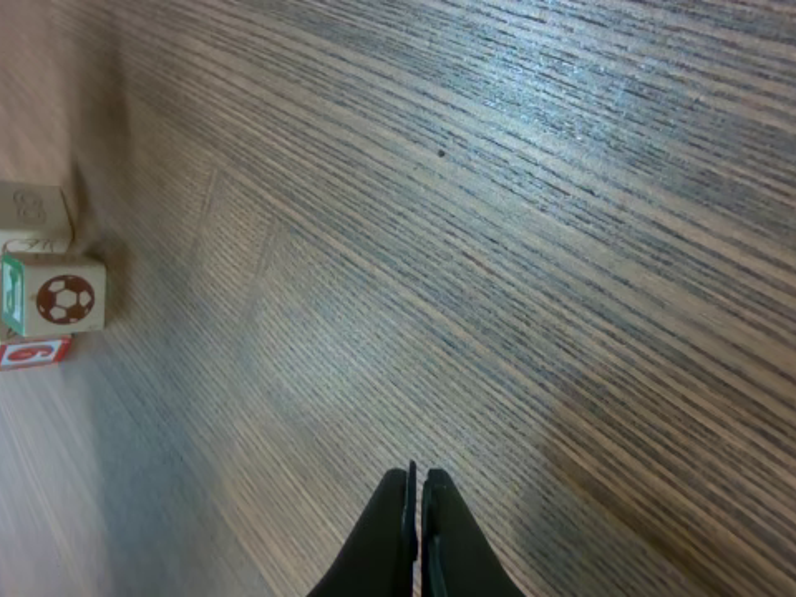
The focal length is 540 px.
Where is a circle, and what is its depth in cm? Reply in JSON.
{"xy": [67, 292], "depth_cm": 21.8}
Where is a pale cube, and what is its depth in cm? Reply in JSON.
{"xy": [22, 224], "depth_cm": 23.4}
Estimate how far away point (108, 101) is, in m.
0.22
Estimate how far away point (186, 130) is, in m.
0.18
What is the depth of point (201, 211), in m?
0.18
